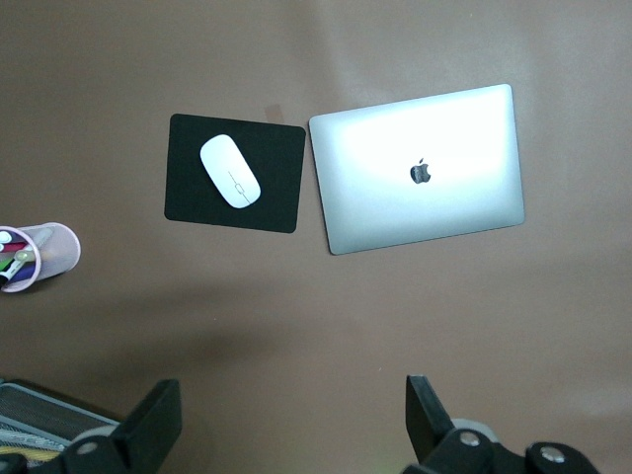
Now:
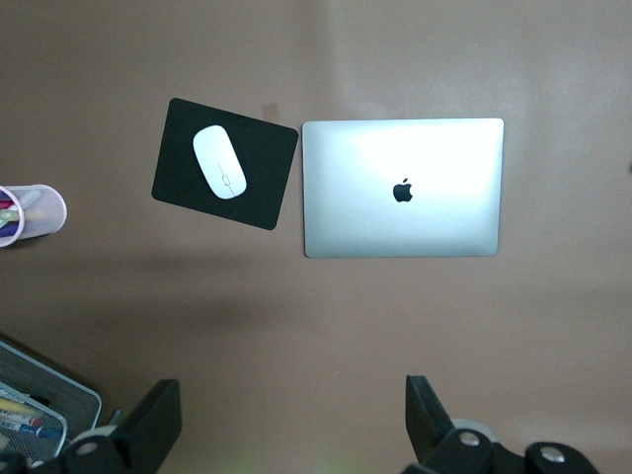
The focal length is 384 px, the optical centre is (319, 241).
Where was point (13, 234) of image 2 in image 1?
[31, 276]
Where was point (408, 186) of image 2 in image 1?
[425, 166]
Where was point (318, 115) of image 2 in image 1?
[323, 108]
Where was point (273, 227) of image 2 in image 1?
[293, 230]
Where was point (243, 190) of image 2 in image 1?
[257, 196]
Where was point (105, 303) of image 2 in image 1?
[131, 335]
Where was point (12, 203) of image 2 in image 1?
[26, 244]
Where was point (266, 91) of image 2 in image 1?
[266, 93]
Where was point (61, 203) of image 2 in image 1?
[74, 239]
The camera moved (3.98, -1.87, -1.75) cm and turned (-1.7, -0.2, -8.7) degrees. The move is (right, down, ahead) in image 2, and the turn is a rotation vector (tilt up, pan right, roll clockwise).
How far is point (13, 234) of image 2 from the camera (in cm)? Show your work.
Match in image 1: (31, 276)
Lens distortion: small
Corrected for the turn = (31, 276) rotated by (1.7, 0.2, 8.7) degrees = (32, 221)
Disparity in x = 32 − 13 = 19 px
Pixels from centre = 32 − 319 = -287 px
Depth = (focal length × move right − pixels from centre × move ahead) ÷ disparity = (384 × 3.98 − (-287) × (-1.75)) ÷ 19 = (1528.32 − 502.25) ÷ 19 = 1026.07 ÷ 19 = 54.0 cm
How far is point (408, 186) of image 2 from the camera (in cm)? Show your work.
Match in image 1: (425, 166)
Lens distortion: small
Corrected for the turn = (425, 166) rotated by (1.7, 0.2, 8.7) degrees = (438, 171)
Disparity in x = 438 − 408 = 30 px
Pixels from centre = 438 − 319 = 119 px
Depth = (focal length × move right − pixels from centre × move ahead) ÷ disparity = (384 × 3.98 − 119 × (-1.75)) ÷ 30 = (1528.32 − (-208.25)) ÷ 30 = 1736.57 ÷ 30 = 57.9 cm
